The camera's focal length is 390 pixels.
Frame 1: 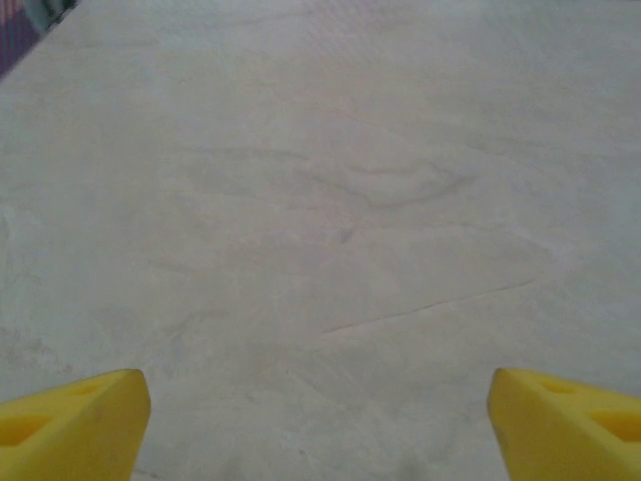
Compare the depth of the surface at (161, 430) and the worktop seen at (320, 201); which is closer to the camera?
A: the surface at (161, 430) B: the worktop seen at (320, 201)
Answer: A
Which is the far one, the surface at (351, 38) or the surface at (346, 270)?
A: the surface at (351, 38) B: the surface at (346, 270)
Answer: A
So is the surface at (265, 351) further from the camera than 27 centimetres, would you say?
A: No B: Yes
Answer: A
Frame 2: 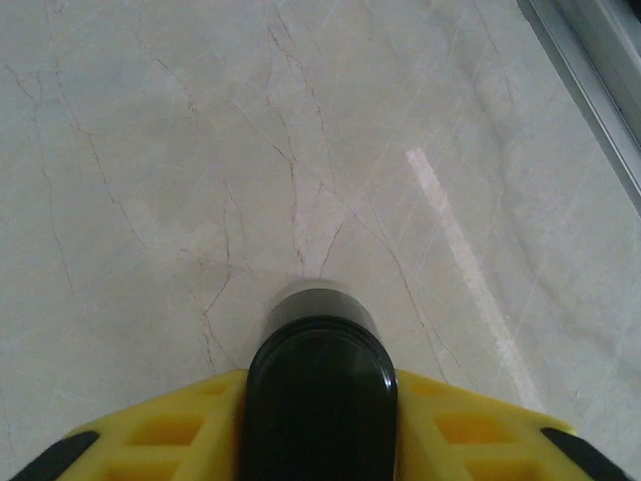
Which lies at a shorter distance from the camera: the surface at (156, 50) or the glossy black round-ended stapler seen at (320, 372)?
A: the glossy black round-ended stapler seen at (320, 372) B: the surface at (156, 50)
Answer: A
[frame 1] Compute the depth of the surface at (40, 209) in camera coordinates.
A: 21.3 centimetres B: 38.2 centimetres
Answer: A
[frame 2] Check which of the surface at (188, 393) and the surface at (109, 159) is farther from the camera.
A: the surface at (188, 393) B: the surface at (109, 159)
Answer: B
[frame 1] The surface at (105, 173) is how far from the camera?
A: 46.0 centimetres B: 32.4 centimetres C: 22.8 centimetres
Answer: C
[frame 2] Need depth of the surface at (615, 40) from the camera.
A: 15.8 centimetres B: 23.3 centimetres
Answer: A
